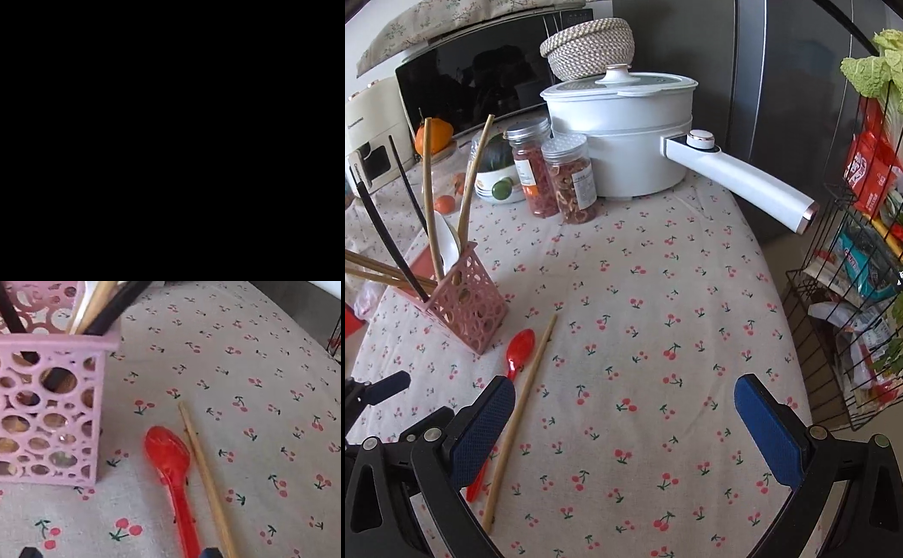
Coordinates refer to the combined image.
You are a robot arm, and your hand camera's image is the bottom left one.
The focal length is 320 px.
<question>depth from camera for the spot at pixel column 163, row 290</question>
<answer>about 0.382 m</answer>
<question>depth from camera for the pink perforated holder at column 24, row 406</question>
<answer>about 0.128 m</answer>
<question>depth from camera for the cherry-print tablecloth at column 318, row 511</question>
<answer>about 0.200 m</answer>
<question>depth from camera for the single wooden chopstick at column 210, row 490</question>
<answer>about 0.188 m</answer>
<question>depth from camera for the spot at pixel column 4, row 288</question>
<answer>about 0.147 m</answer>
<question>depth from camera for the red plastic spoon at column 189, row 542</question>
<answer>about 0.163 m</answer>
